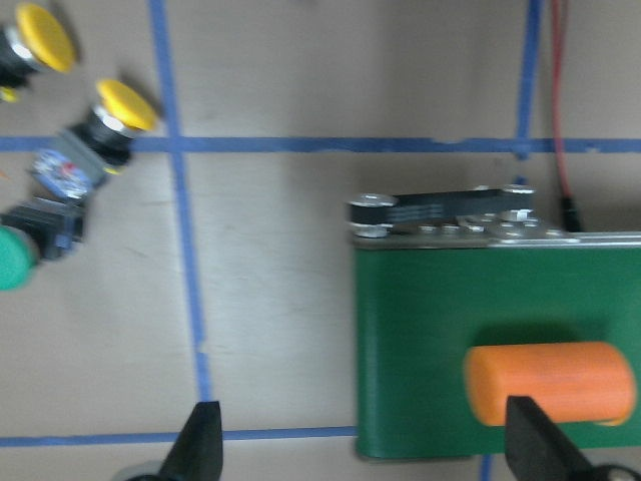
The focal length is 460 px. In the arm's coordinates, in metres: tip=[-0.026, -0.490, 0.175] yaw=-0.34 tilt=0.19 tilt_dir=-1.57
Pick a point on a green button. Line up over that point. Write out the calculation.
Green button: at (16, 260)
Going straight down, the gripper lands at: (325, 249)
Offset right in the image ≈ -0.187 m
Offset up in the image ≈ 0.016 m (measured parallel to the ground, though from here the point appears below the landing spot)
Image right, in the arm's axes = (cos(yaw), sin(yaw)) = (cos(-0.34), sin(-0.34)) = (0.943, -0.333)
Image up, in the arm's axes = (-sin(yaw), cos(yaw)) = (0.333, 0.943)
Move = offset right × image right + offset up × image up = -0.187 × (0.943, -0.333) + 0.016 × (0.333, 0.943) = (-0.171, 0.077) m
Goal = tip + move = (-0.026, -0.490) + (-0.171, 0.077) = (-0.197, -0.413) m
Length of the move = √((-0.171)² + 0.077²) = 0.188 m
Lined up before the move (within 0.02 m)? 0.188 ≥ 0.02, so no
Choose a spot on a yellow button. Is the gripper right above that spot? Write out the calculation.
Yellow button: at (45, 37)
Going straight down, the gripper lands at: (325, 249)
Offset right in the image ≈ -0.160 m
Offset up in the image ≈ 0.142 m
Image right, in the arm's axes = (cos(yaw), sin(yaw)) = (cos(-0.34), sin(-0.34)) = (0.943, -0.333)
Image up, in the arm's axes = (-sin(yaw), cos(yaw)) = (0.333, 0.943)
Move = offset right × image right + offset up × image up = -0.160 × (0.943, -0.333) + 0.142 × (0.333, 0.943) = (-0.104, 0.187) m
Goal = tip + move = (-0.026, -0.490) + (-0.104, 0.187) = (-0.130, -0.303) m
Length of the move = √((-0.104)² + 0.187²) = 0.214 m
Lined up (within 0.02 m)? 0.214 ≥ 0.02, so no
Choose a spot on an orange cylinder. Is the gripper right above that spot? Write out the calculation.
Orange cylinder: at (579, 381)
Going straight down, the gripper lands at: (325, 249)
Offset right in the image ≈ 0.139 m
Offset up in the image ≈ -0.055 m
Image right, in the arm's axes = (cos(yaw), sin(yaw)) = (cos(-0.34), sin(-0.34)) = (0.943, -0.333)
Image up, in the arm's axes = (-sin(yaw), cos(yaw)) = (0.333, 0.943)
Move = offset right × image right + offset up × image up = 0.139 × (0.943, -0.333) + (-0.055) × (0.333, 0.943) = (0.113, -0.098) m
Goal = tip + move = (-0.026, -0.490) + (0.113, -0.098) = (0.087, -0.588) m
Length of the move = √(0.113² + (-0.098)²) = 0.150 m
Lined up (within 0.02 m)? 0.150 ≥ 0.02, so no
